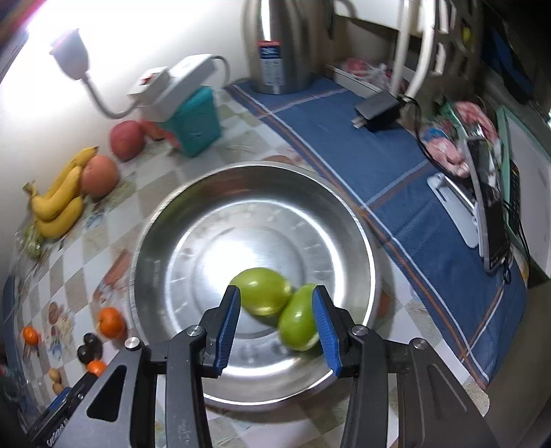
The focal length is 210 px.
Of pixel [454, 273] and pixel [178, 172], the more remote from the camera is pixel [178, 172].
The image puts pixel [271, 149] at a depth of 26.8 centimetres.
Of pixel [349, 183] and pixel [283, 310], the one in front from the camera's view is pixel [283, 310].
